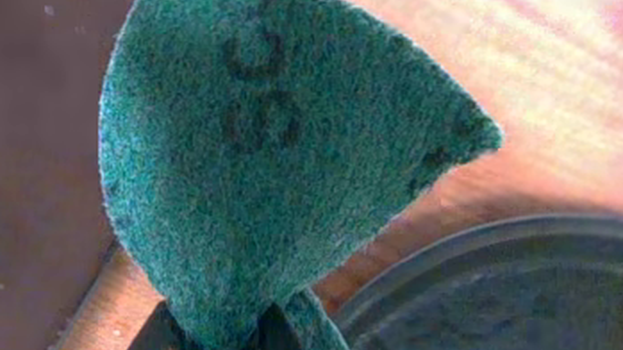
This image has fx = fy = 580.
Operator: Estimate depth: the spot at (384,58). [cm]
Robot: 8.2 cm
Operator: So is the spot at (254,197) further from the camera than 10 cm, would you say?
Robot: no
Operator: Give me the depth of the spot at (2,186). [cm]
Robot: 23.5 cm
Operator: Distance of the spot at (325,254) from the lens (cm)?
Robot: 8.4 cm
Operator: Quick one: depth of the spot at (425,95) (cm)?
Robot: 8.4 cm
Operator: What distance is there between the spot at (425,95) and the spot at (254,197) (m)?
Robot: 0.028 m
